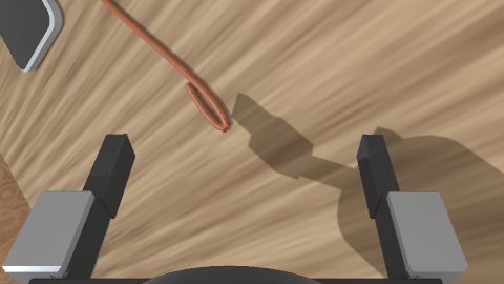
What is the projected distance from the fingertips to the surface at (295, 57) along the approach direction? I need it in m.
Looks like 0.034m.
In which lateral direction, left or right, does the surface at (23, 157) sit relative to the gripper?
Easy: left.
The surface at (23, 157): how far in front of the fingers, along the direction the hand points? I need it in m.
0.108m forward.
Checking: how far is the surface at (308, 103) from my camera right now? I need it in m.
Close to 0.157m.
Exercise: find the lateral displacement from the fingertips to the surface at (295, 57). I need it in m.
0.021m right or so.
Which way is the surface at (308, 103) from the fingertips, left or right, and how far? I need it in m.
My estimate is 0.026m right.
